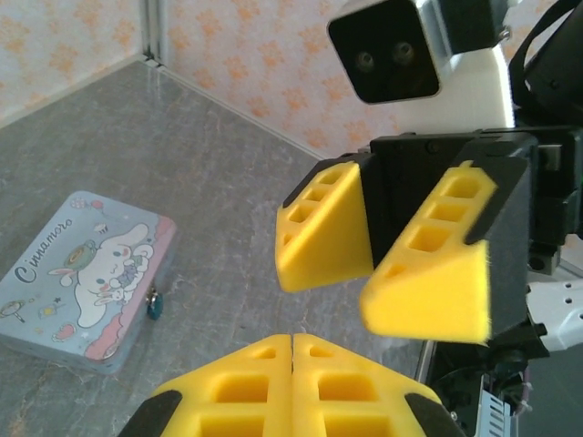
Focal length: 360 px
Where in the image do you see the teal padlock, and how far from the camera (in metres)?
<156, 307>, 0.42 metres
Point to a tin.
<86, 274>
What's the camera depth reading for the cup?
I can't see the cup here.
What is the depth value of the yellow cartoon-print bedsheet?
There isn't a yellow cartoon-print bedsheet in this view.
